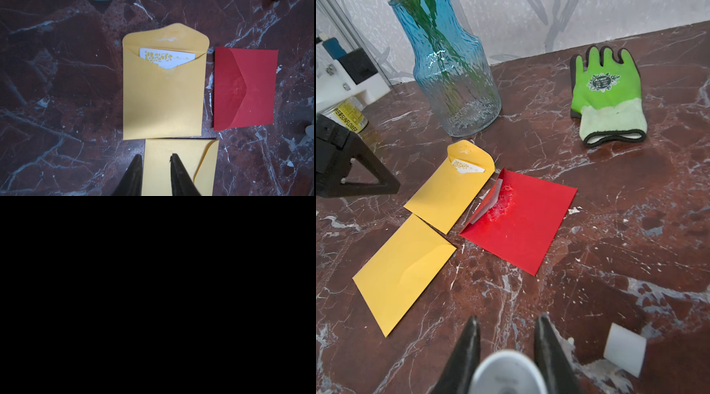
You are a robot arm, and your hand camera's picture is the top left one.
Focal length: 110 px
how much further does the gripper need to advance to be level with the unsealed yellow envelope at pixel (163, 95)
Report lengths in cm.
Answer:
roughly 7.0 cm
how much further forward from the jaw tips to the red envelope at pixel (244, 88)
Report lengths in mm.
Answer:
roughly 90 mm
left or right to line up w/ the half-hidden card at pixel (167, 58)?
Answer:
right
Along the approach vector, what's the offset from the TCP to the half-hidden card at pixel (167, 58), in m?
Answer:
roughly 0.085 m
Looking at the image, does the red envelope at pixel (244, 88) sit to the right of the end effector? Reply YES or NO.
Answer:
YES
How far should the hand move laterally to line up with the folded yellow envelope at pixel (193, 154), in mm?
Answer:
right 55 mm
